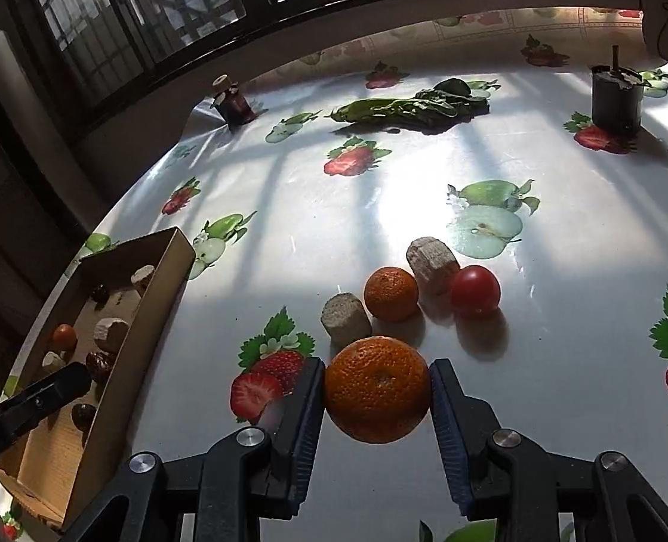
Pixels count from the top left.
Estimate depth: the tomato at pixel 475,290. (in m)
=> It's 0.191 m away.
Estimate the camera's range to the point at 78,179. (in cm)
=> Estimated at 162.2 cm.
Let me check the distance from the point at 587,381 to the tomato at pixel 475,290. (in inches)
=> Best guess: 3.2 in.
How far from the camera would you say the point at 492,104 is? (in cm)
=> It's roughly 37.4 cm from the lens.
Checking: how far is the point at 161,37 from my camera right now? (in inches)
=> Depth: 51.9 in.
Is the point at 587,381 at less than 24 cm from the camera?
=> yes
